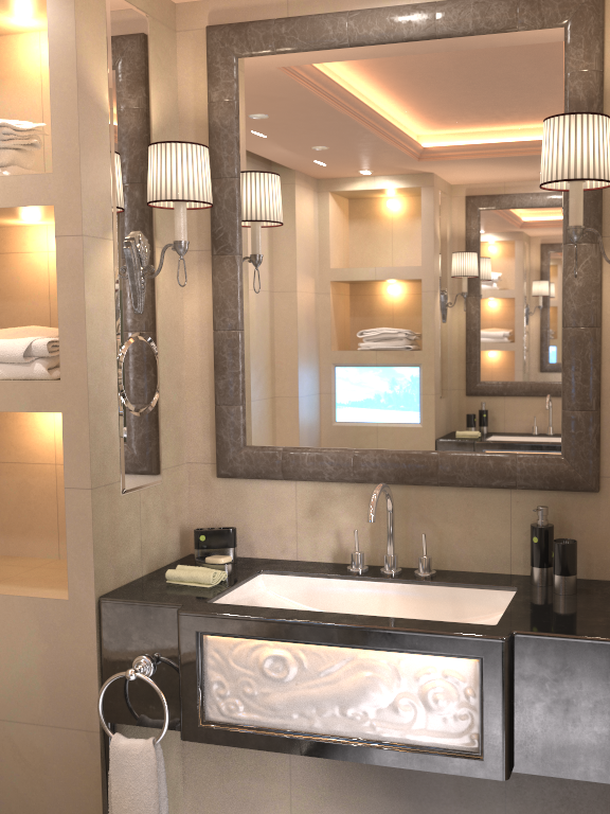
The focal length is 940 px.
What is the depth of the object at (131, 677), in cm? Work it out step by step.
Edge pixels: (145, 656), (112, 740)
True span ≈ 22.6 cm
Span in the image = √((145 − 112)² + (740 − 656)²) = 90 px
Distance = focal length × true span / span in the image = 940 × 22.6 / 90 = 236.0 cm
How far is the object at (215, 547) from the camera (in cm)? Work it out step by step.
Edge pixels: (194, 544), (236, 544)
True span ≈ 12.4 cm
Span in the image = 236 − 194 = 42 px
Distance = focal length × true span / span in the image = 940 × 12.4 / 42 = 277.5 cm
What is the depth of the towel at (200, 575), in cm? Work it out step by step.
Edge pixels: (165, 573), (226, 579)
True span ≈ 16.8 cm
Span in the image = √((226 − 165)² + (579 − 573)²) = 61 px
Distance = focal length × true span / span in the image = 940 × 16.8 / 61 = 258.9 cm
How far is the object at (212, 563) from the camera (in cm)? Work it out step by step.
Edge pixels: (196, 555), (233, 565)
True span ≈ 10.8 cm
Span in the image = √((233 − 196)² + (565 − 555)²) = 38 px
Distance = focal length × true span / span in the image = 940 × 10.8 / 38 = 267.2 cm
